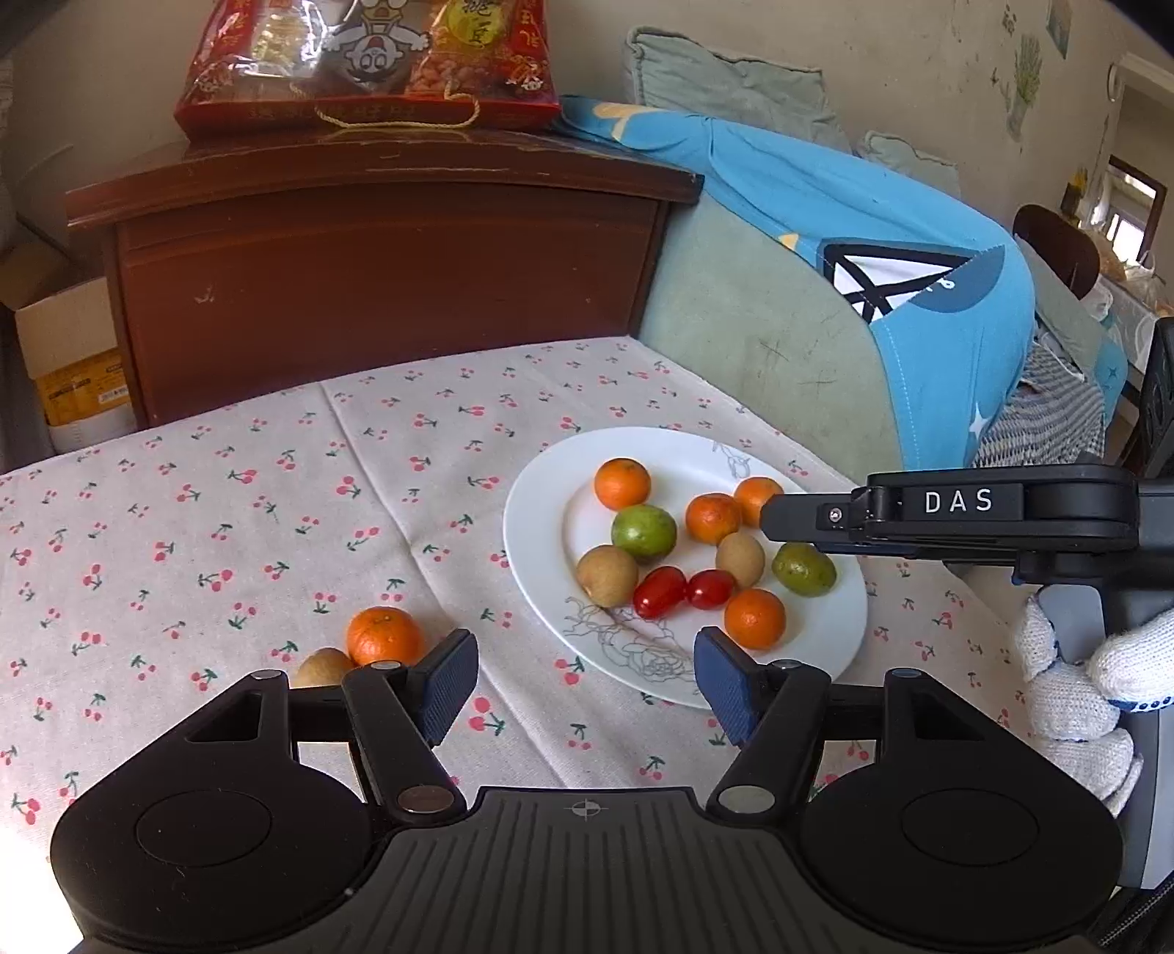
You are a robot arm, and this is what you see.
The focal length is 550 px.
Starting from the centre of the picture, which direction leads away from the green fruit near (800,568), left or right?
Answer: left
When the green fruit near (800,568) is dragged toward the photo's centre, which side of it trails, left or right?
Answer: right
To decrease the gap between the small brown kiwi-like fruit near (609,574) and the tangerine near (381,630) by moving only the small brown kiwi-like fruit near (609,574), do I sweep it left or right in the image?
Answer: left
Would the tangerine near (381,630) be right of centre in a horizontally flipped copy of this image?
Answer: yes
